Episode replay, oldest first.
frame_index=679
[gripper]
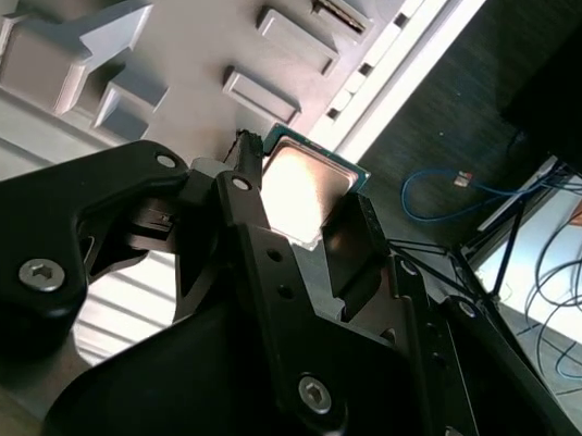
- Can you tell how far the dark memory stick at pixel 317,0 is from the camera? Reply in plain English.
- 27.9 centimetres from the camera.
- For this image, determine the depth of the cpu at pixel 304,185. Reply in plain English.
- Looks like 15.1 centimetres.
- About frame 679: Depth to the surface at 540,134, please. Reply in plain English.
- Depth: 108.6 centimetres.
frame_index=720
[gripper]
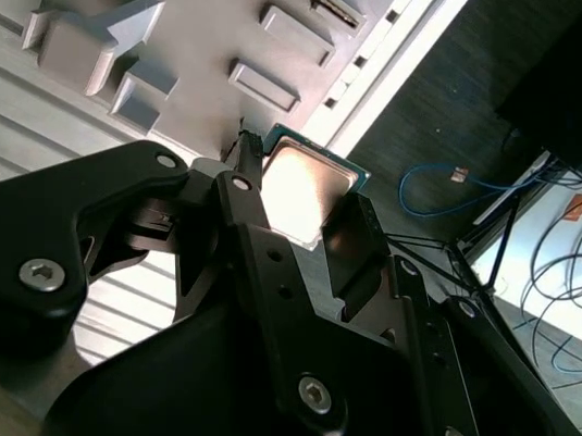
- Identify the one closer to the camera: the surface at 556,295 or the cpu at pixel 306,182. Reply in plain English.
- It looks like the cpu at pixel 306,182 is nearer.
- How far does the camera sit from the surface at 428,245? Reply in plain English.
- It's 145.8 centimetres away.
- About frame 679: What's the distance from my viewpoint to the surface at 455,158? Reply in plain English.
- 132.0 centimetres from the camera.
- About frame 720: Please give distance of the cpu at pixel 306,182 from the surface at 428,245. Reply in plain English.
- The distance is about 138.8 centimetres.
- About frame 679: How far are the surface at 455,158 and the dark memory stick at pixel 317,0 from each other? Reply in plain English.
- It's about 114.6 centimetres.
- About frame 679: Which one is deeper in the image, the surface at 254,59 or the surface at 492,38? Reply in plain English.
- It's the surface at 492,38.
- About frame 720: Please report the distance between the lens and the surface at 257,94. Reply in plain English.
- I'd say 33.6 centimetres.
